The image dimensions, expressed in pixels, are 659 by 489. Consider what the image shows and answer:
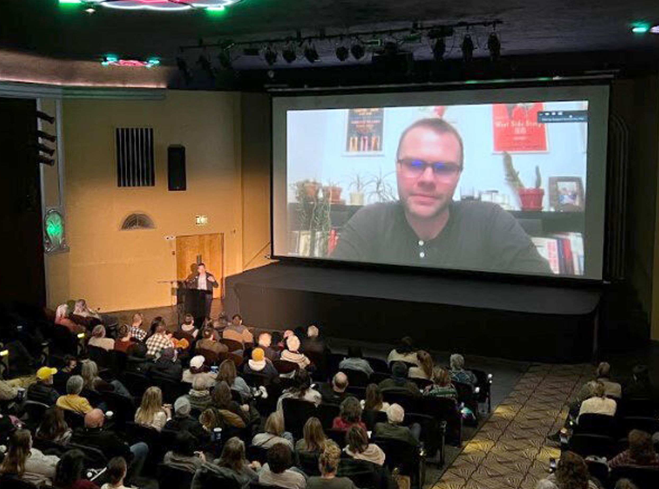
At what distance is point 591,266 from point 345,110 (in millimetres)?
5192

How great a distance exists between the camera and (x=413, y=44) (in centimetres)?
1139

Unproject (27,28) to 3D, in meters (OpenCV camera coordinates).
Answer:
(-3.86, -2.77, 9.54)

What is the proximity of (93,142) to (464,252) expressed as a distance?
7342 mm

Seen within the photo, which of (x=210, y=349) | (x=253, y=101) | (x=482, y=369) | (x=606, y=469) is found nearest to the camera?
(x=606, y=469)

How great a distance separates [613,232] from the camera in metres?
13.1

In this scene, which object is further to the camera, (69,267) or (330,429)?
(69,267)

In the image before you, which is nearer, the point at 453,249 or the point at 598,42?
the point at 598,42

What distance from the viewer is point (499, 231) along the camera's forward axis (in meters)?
13.3

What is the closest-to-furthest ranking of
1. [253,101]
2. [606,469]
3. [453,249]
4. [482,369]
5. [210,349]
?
1. [606,469]
2. [210,349]
3. [482,369]
4. [453,249]
5. [253,101]

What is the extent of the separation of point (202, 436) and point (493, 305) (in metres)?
6.62

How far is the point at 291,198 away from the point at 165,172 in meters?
2.64

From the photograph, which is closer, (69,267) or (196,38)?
(196,38)

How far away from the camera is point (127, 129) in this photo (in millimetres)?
14975

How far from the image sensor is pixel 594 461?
618 centimetres

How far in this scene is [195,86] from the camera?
15.7 meters

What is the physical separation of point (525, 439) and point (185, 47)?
7.35 meters

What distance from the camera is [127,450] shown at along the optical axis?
19.7 feet

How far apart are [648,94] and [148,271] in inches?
387

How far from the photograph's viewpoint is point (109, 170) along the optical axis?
49.0 feet

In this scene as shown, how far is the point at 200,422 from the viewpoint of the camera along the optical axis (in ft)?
21.2

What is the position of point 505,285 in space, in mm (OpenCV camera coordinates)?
(3003, 693, 13343)

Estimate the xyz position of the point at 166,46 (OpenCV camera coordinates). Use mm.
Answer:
(-2493, -3028, 11497)
